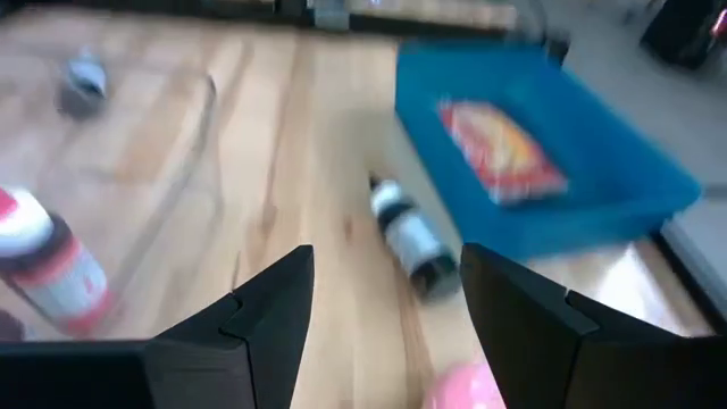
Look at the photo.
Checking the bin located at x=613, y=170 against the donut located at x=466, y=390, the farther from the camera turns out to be the bin.
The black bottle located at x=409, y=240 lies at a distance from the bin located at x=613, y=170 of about 23.4 cm.
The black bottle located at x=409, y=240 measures 3.4 cm across.
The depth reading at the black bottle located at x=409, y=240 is 26.8 cm.
